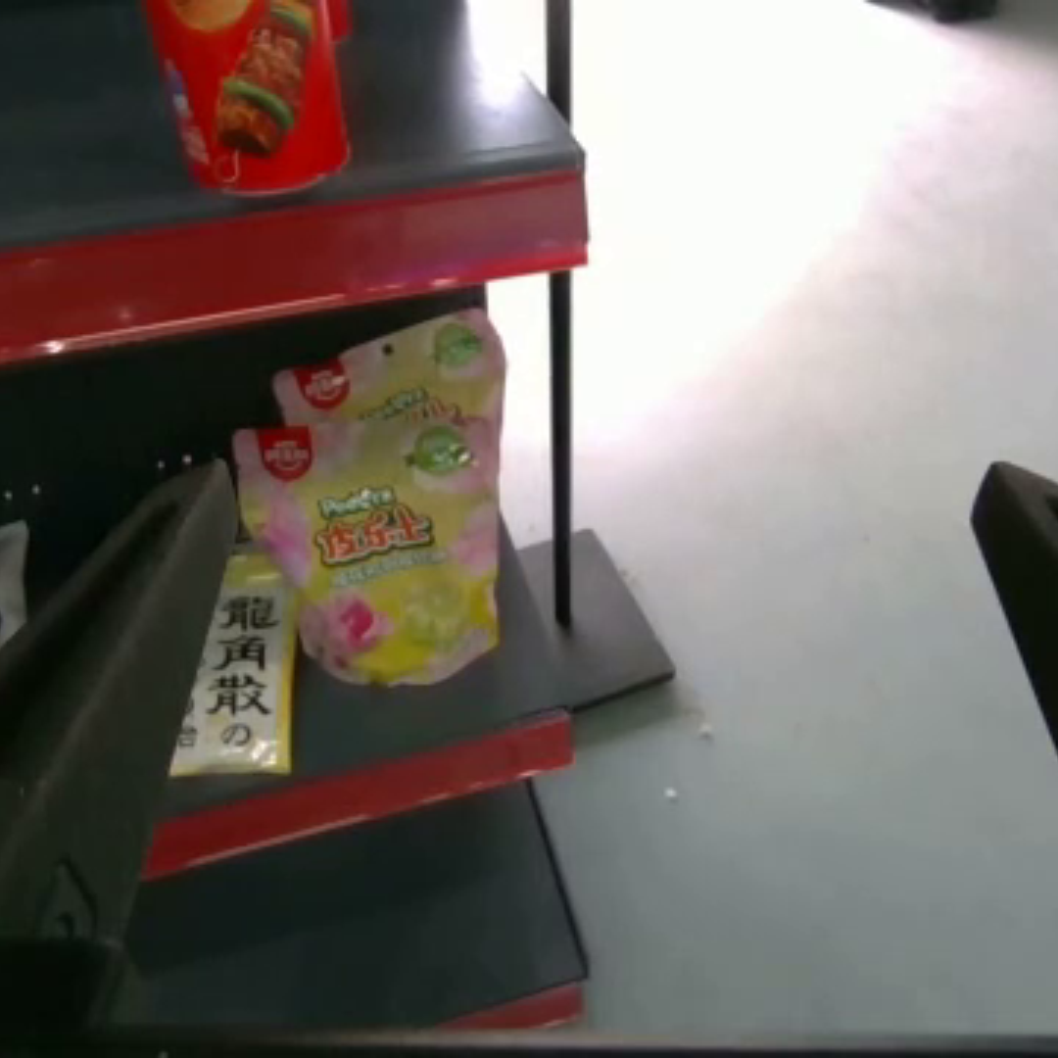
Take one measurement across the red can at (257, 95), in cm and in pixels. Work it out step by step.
Physical size ≈ 5.9 cm
Opposite edges: (179, 97), (338, 94)
Size in pixels = √((338 − 179)² + (97 − 94)²) = 159 px
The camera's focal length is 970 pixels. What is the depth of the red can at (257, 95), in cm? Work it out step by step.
Depth = focal length × physical size ÷ size in pixels = 970 × 5.9 ÷ 159 = 36.0 cm
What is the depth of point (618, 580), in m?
1.399
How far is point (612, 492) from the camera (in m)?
1.615
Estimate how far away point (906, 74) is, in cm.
268.7
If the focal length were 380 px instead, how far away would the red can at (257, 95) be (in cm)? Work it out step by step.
Depth = focal length × physical size ÷ size in pixels = 380 × 5.9 ÷ 159 = 14.1 cm
